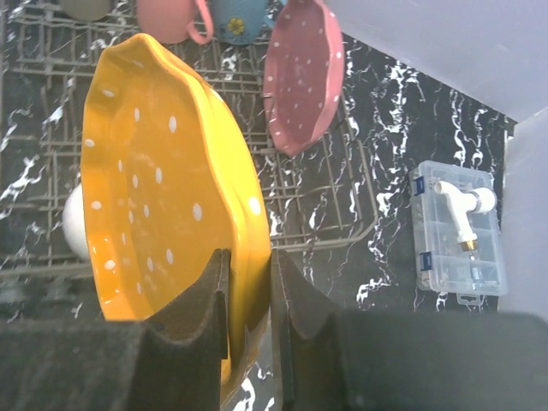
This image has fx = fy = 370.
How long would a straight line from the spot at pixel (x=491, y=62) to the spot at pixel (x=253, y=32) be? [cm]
In the real scene, the spot at pixel (x=491, y=62) and the spot at pixel (x=253, y=32) are separated by 42.4 cm, point to point.
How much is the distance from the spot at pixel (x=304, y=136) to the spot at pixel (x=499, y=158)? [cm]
The direct distance between the spot at pixel (x=304, y=136) and the spot at pixel (x=499, y=158) works out to 46.8 cm.
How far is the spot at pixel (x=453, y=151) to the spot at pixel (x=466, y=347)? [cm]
Taking depth into account, the spot at pixel (x=453, y=151) and the spot at pixel (x=466, y=347) are 72.1 cm apart.
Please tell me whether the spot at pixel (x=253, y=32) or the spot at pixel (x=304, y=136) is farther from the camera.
Of the spot at pixel (x=253, y=32) and the spot at pixel (x=304, y=136), the more remote from the camera is the spot at pixel (x=253, y=32).
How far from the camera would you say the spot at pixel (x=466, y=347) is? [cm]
The spot at pixel (x=466, y=347) has a depth from the camera of 3.2 cm.
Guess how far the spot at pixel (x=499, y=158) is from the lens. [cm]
The camera sees the spot at pixel (x=499, y=158) at a depth of 71.2 cm.
